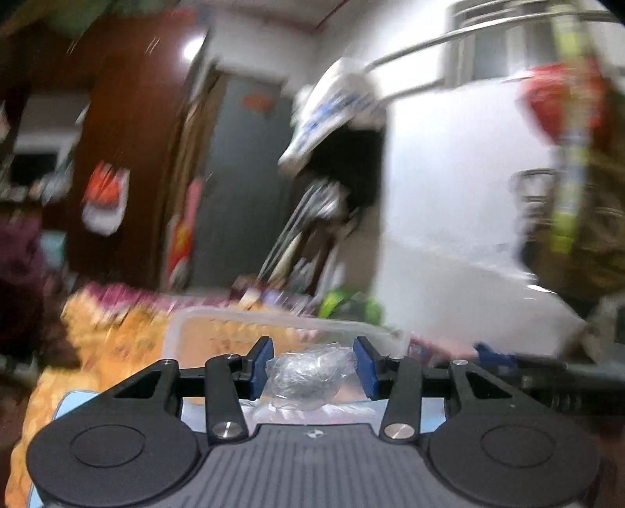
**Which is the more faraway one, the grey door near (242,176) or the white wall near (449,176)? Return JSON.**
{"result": "grey door"}

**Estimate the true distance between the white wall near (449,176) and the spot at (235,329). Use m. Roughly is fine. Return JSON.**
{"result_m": 0.9}

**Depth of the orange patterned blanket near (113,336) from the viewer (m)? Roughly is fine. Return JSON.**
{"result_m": 0.8}

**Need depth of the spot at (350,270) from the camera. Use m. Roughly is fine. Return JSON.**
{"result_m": 1.5}

